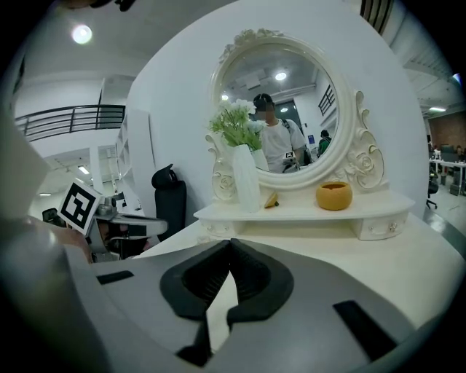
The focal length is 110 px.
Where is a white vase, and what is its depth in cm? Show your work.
Pixel: (246, 178)
Edges: (234, 181), (258, 176)
Size in pixels = √((258 - 234)² + (181 - 176)²) = 25 px
True size ≈ 7.4 cm
Depth = focal length × true size / size in pixels = 110 × 7.4 / 25 = 32.6 cm
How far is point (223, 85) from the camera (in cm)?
39.5
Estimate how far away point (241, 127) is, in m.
0.312
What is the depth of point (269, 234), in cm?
34.0
